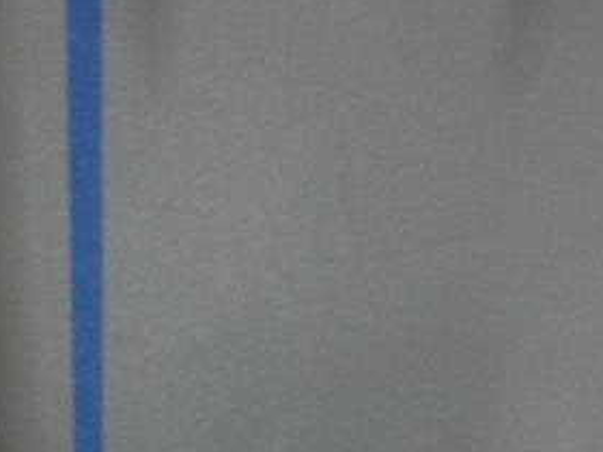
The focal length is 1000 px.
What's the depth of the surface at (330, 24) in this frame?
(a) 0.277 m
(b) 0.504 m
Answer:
(a) 0.277 m
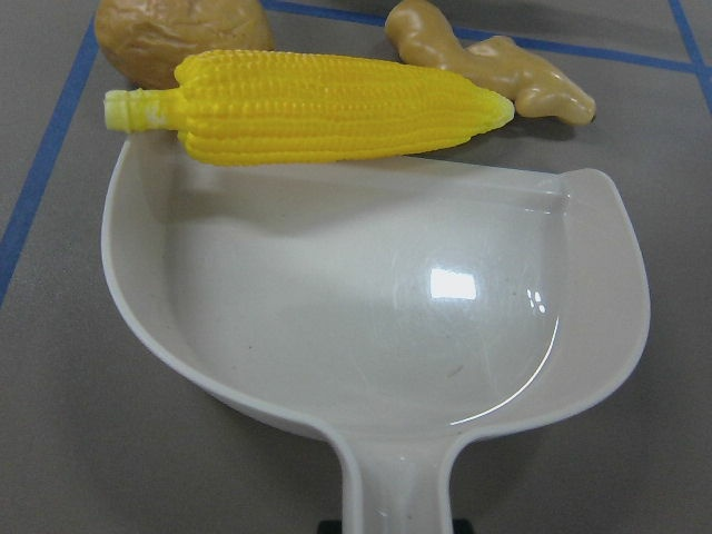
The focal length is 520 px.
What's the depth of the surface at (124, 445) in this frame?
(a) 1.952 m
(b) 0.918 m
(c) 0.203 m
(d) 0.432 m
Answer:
(c) 0.203 m
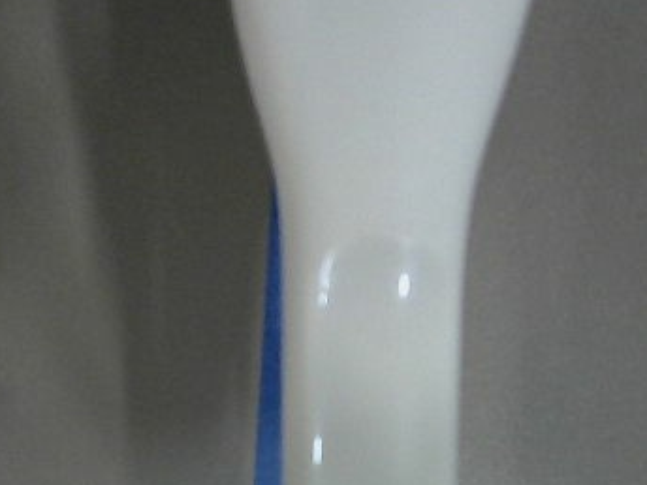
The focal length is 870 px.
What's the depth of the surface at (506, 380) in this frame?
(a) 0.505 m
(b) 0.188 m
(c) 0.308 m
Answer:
(b) 0.188 m
